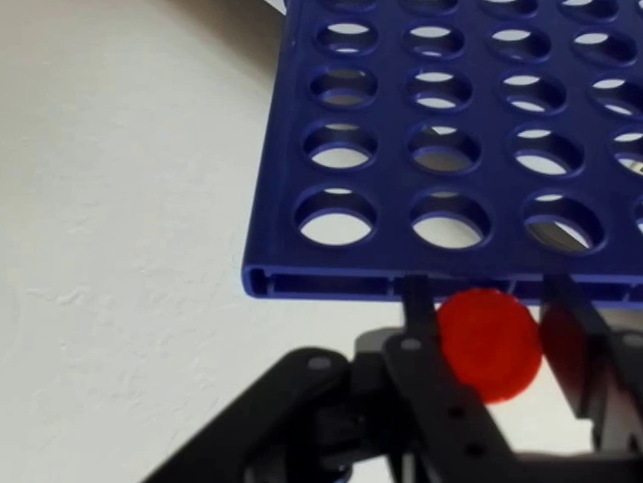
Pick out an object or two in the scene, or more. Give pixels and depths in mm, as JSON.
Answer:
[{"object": "orange-red disc", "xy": [488, 344], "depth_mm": 151}]

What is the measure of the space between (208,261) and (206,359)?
0.051m

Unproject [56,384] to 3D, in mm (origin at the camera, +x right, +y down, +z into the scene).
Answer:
(-109, 59, 269)

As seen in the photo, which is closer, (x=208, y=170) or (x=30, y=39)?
(x=30, y=39)

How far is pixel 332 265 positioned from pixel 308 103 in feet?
0.221

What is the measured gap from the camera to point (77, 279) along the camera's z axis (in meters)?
0.289

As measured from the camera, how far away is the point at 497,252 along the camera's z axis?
17.2cm

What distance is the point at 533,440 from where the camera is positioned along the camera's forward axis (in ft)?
1.508

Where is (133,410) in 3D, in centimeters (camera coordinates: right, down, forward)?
(-8.2, 7.4, 28.3)

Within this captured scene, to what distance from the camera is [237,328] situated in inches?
12.93

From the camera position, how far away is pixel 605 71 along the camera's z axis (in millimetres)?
224

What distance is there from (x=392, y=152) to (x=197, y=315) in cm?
16.0

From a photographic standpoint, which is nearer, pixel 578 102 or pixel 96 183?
pixel 578 102

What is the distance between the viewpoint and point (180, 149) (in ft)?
1.113

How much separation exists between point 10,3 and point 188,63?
0.087 m

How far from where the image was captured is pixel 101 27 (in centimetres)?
33.0

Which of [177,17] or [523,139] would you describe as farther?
[177,17]

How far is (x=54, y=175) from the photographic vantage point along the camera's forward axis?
0.297 meters
